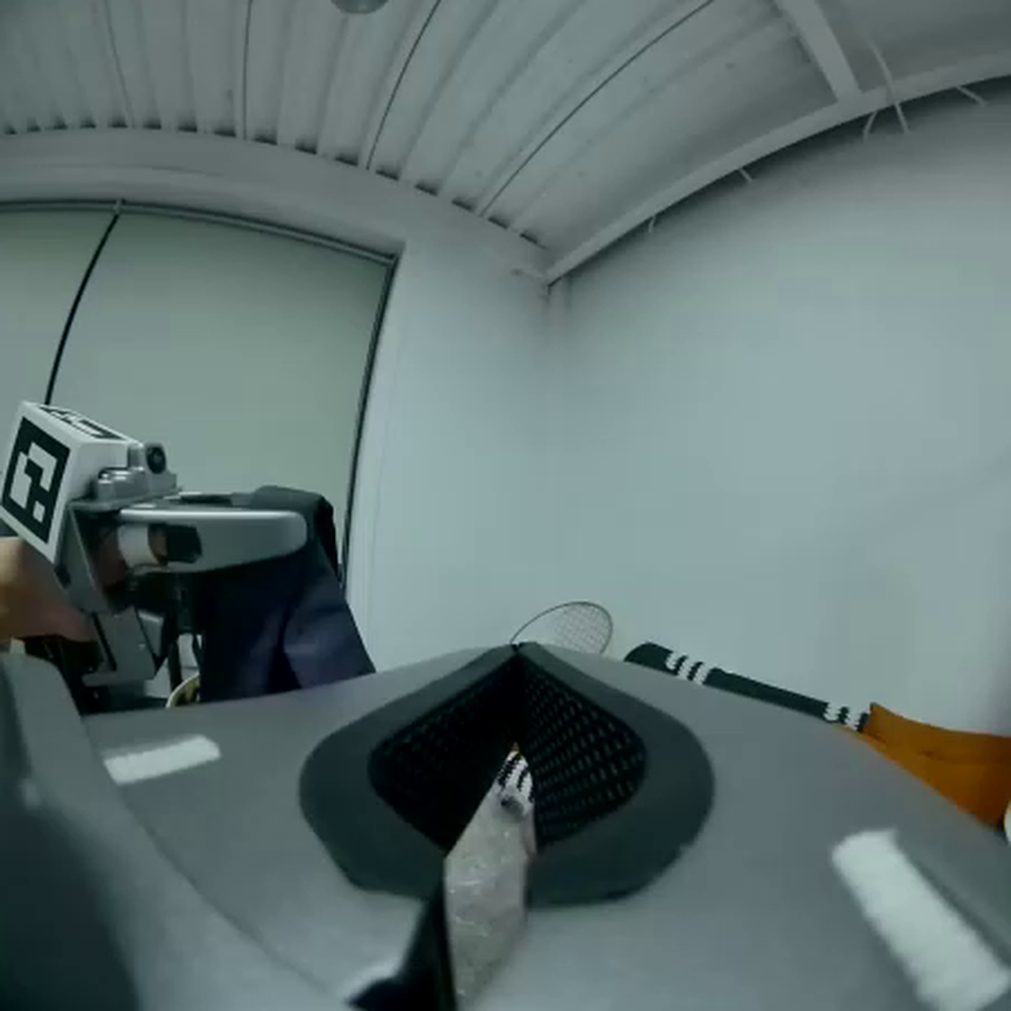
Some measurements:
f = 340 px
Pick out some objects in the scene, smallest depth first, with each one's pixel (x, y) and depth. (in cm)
1. black striped fabric: [685, 667]; 117.0 cm
2. badminton racket: [582, 627]; 168.7 cm

